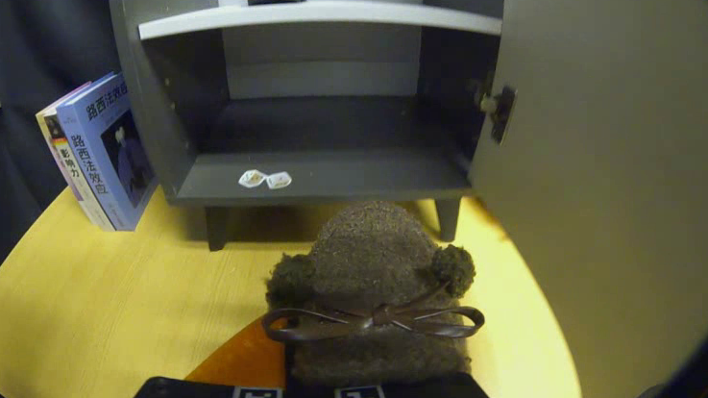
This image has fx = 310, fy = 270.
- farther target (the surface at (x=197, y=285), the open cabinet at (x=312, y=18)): The surface at (x=197, y=285)
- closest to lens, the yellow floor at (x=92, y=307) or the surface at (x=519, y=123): The surface at (x=519, y=123)
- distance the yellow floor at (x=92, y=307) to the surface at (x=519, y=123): 52.4 cm
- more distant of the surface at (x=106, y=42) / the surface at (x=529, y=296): The surface at (x=106, y=42)
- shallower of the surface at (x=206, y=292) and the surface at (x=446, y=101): The surface at (x=206, y=292)
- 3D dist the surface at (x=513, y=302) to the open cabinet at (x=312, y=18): 41.0 cm
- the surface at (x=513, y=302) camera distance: 33.6 cm
